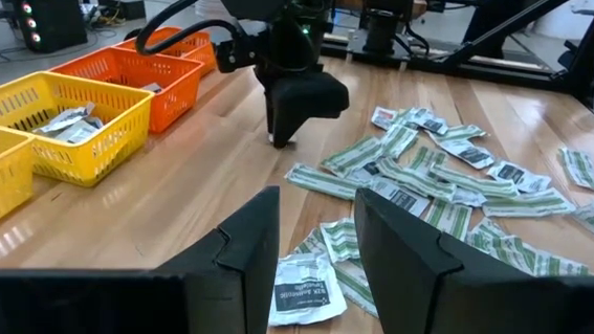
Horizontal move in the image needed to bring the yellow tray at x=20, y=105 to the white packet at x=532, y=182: right.
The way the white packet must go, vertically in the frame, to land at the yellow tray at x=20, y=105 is up.
